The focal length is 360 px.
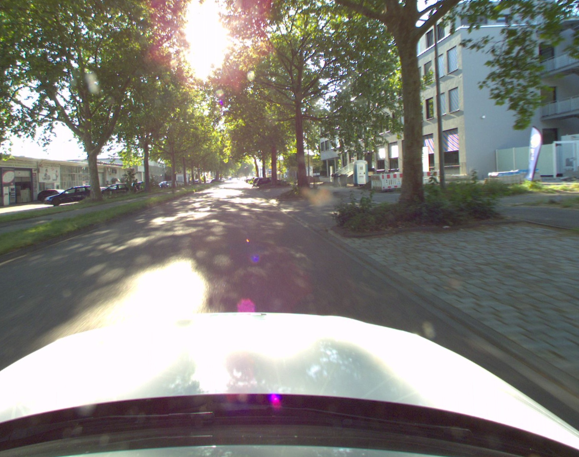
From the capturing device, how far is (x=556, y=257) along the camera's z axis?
6.47m

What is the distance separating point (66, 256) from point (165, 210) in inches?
430

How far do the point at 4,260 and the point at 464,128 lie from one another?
3126cm

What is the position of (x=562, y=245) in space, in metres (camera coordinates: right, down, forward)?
(4.66, 0.21, 7.21)

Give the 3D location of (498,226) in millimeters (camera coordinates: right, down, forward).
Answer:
(4696, -121, 9211)

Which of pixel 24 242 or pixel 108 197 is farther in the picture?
pixel 108 197

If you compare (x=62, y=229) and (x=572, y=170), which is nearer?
(x=62, y=229)

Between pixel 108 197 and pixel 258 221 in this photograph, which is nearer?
pixel 258 221

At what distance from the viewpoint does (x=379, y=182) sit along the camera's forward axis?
79.6 feet

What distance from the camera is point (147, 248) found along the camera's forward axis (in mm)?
7733

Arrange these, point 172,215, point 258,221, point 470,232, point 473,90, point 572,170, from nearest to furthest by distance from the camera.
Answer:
point 470,232
point 258,221
point 172,215
point 572,170
point 473,90

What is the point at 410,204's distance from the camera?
10057 mm

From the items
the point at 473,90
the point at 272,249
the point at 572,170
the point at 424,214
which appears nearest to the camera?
the point at 272,249

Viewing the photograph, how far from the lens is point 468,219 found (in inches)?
381

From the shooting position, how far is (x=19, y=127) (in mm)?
21477

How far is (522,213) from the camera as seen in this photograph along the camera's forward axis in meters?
10.9

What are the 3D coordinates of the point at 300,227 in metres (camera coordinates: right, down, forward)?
(0.24, -0.08, 11.33)

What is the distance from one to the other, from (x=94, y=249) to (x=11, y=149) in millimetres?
22221

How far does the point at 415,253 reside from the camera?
7098 mm

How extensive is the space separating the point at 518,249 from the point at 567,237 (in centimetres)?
159

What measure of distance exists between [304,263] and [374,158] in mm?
43467

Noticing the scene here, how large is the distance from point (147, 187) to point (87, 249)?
1278 inches

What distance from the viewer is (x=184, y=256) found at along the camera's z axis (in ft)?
22.6
